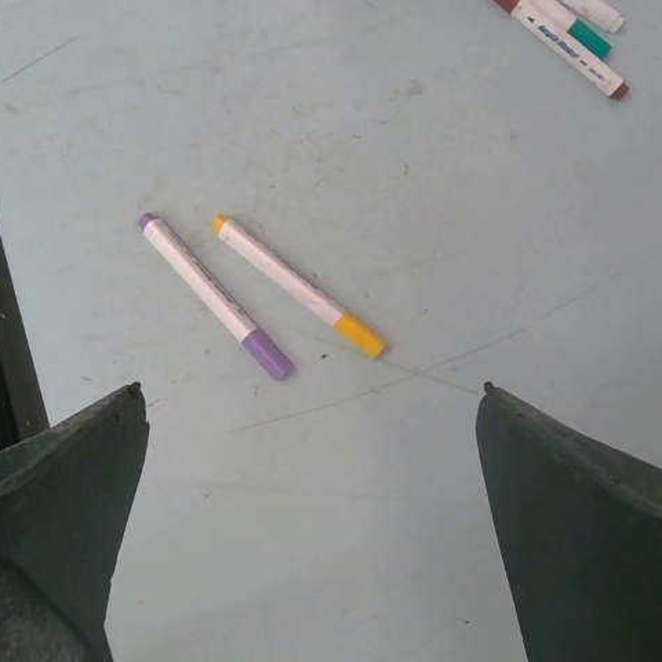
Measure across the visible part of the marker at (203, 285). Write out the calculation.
Actual span ≈ 12.3 cm
Endpoints: (141, 216), (286, 375)
Apparent span = √((286 - 141)² + (375 - 216)²) = 215 px
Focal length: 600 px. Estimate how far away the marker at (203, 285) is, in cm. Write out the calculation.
Distance = focal length × actual span / apparent span = 600 × 12.3 / 215 = 34.3 cm
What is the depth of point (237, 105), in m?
0.366
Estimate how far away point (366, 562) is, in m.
0.334
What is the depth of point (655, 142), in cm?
39.3
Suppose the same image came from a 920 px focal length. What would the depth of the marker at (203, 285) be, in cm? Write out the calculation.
Distance = focal length × actual span / apparent span = 920 × 12.3 / 215 = 52.6 cm
